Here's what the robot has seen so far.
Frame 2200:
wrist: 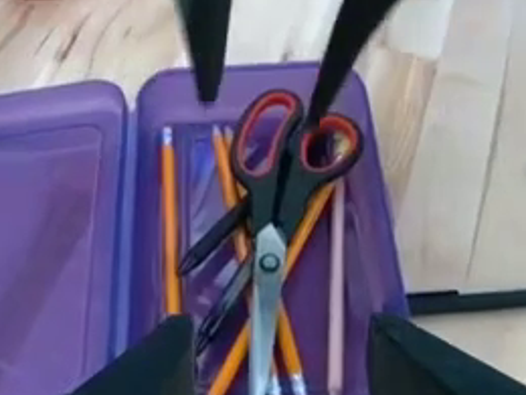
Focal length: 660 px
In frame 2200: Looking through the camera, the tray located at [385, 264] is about 35.6 centimeters away.
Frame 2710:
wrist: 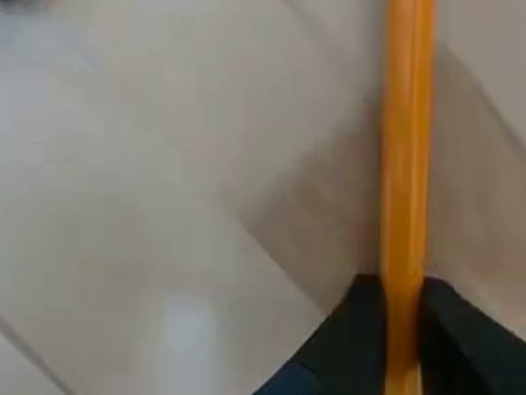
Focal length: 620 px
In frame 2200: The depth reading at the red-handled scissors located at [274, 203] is 36.9 centimeters.
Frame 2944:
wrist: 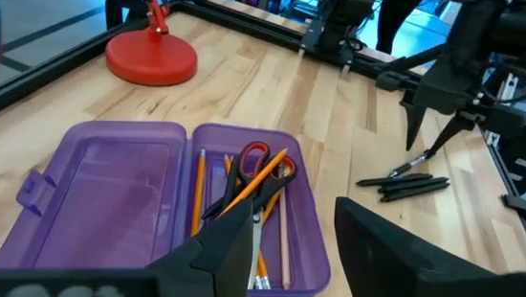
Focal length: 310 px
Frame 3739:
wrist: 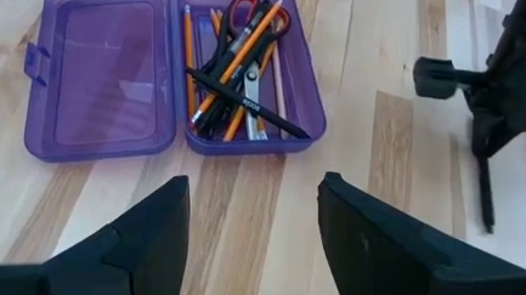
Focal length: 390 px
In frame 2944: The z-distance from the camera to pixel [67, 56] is 47.5 centimeters.
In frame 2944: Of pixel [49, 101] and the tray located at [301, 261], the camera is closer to the tray located at [301, 261].
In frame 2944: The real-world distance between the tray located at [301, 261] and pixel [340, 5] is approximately 52.7 centimeters.
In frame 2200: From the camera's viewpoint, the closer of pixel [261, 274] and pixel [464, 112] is pixel [261, 274].
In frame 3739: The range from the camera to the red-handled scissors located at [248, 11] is 45.7 centimeters.
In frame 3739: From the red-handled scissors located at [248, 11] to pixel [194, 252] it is 27.8 centimeters.
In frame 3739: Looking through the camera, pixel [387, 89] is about 47.9 centimeters away.
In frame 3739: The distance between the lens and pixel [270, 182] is 39.1 centimeters.
